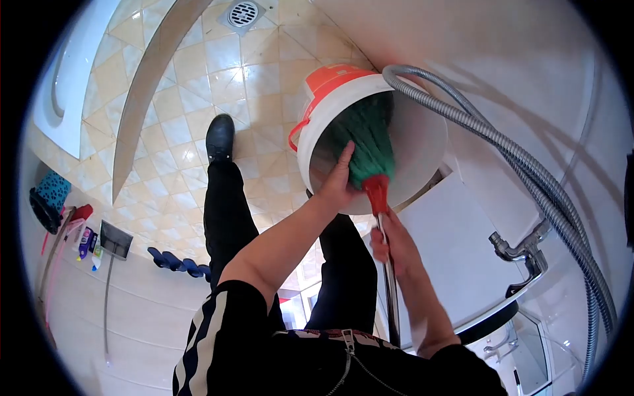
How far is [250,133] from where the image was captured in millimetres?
613

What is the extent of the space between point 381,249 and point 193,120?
643 mm

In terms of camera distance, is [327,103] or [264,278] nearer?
[264,278]

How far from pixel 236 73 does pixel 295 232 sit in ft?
1.58

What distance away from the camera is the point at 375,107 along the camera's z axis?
45.5cm

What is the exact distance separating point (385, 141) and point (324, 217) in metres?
0.21

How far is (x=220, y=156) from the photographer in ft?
1.82

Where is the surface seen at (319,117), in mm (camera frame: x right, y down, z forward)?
(-16, -130, 302)

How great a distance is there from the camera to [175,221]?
2.539 ft

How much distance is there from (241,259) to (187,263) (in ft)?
3.69

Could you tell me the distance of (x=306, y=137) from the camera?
32.8 cm

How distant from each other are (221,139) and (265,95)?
19.1 cm

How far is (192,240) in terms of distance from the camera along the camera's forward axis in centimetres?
90.8

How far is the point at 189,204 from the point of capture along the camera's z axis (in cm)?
72.0

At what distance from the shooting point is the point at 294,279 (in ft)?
6.42

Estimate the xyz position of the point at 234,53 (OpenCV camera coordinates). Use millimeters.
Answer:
(-260, -403, 403)

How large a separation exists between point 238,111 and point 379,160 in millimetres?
453

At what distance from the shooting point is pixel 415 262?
0.33 meters

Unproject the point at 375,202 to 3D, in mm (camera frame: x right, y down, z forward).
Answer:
(89, 3, 391)
